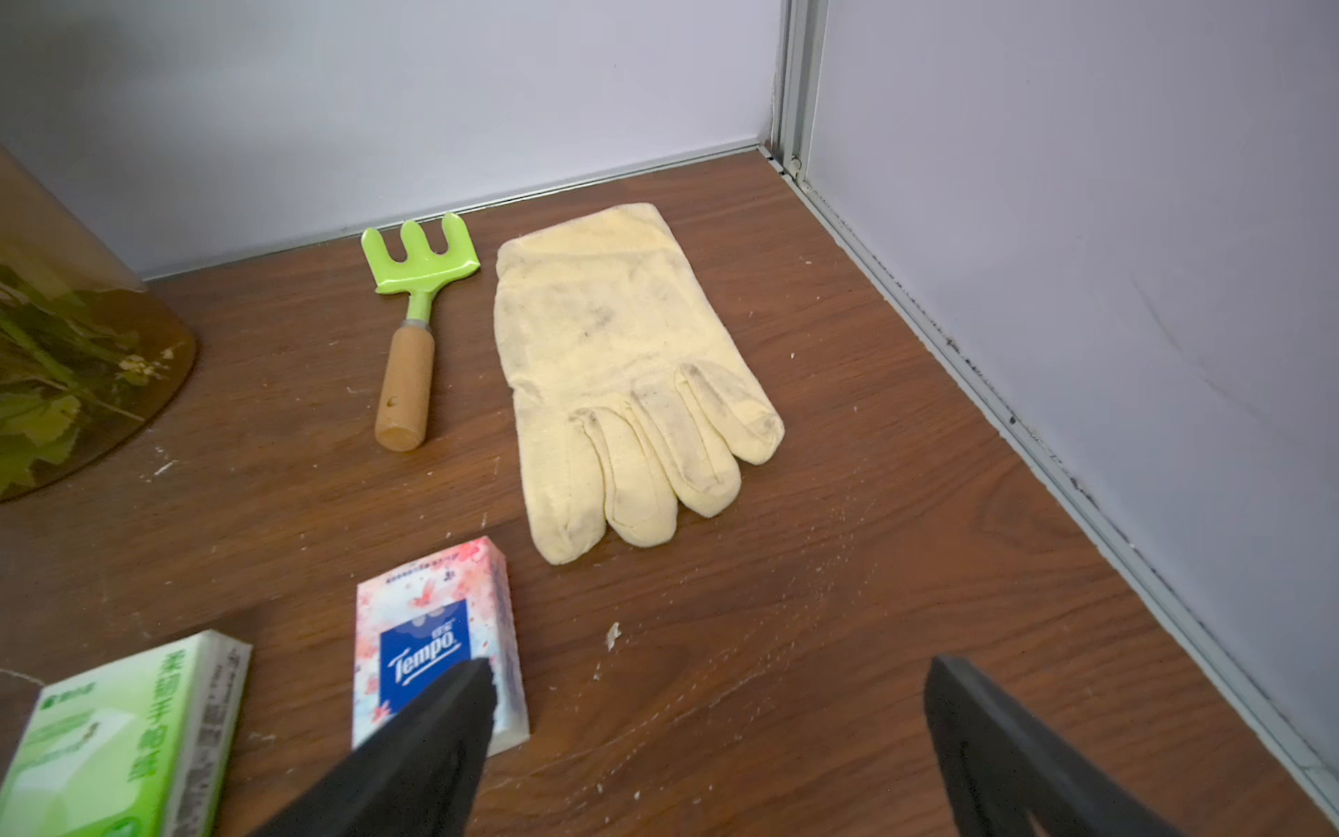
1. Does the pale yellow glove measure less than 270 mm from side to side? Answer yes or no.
yes
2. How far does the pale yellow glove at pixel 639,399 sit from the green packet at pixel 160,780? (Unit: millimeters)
227 mm
